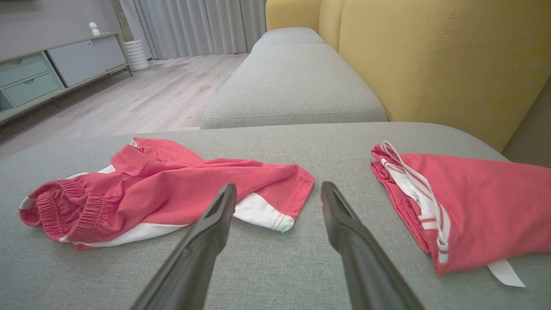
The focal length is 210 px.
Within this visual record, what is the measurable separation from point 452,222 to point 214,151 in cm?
33.3

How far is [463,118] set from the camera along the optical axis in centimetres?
51.2

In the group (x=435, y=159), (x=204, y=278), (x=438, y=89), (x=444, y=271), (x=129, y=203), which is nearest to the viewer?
(x=204, y=278)

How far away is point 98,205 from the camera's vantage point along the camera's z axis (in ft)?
0.733

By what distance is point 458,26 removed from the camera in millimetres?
408

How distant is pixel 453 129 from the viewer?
0.432 m

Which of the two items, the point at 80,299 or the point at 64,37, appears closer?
the point at 80,299

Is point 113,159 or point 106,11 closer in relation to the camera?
point 113,159

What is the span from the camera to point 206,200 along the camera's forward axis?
24.7 cm

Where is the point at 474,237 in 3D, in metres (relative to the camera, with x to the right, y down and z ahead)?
(0.188, 0.062, 0.194)

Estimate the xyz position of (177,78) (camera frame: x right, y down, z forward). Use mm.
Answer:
(-1078, -1035, 2323)

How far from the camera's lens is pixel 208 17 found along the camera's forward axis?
3.069 m

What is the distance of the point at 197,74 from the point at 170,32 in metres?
1.479

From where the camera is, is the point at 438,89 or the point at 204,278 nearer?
the point at 204,278

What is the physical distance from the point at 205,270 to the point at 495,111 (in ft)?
2.375

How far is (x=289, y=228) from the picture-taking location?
0.744 feet

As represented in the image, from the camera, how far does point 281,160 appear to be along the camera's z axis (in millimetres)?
333

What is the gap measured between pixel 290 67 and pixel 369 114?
41.5cm

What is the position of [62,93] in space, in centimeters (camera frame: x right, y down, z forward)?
(-187.9, -69.7, 178.3)

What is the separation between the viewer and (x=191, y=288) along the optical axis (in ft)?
0.197

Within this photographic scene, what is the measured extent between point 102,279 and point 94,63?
277.3 centimetres

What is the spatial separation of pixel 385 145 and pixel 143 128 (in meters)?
1.514

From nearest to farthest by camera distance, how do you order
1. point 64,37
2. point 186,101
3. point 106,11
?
point 186,101 → point 64,37 → point 106,11
